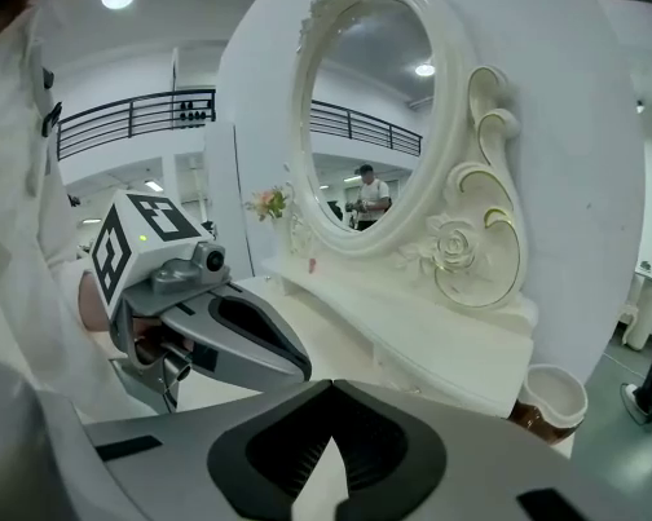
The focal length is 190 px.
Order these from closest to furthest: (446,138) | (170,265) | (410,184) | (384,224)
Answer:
(170,265) < (446,138) < (410,184) < (384,224)

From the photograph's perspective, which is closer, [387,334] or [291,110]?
[387,334]

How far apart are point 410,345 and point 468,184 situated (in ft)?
0.677

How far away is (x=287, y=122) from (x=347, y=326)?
0.601 meters

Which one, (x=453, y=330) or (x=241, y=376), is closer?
(x=241, y=376)

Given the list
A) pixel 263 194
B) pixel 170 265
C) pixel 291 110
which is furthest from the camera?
pixel 263 194

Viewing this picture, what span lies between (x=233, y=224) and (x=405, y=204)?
5.205 feet

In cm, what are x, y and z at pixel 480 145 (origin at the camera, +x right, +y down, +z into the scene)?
(17.7, -14.1, 17.8)

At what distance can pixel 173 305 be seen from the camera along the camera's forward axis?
0.117 metres

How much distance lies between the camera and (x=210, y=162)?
1424mm

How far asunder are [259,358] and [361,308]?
0.660 feet

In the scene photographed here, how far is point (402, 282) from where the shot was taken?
0.324m

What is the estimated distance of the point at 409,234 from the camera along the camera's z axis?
29.2 cm

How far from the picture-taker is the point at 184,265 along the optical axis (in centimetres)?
13.4

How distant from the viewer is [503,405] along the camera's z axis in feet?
0.324

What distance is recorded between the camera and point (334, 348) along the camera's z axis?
34.3cm

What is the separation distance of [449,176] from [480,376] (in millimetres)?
233

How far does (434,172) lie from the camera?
229mm

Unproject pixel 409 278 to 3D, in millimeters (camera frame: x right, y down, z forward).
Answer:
(140, 29, 311)

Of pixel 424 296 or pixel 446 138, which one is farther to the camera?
pixel 424 296

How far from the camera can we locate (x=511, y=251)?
0.170m

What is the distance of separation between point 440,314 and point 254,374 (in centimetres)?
24.9

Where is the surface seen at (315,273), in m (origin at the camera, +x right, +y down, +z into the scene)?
(-0.029, 0.034, 0.515)
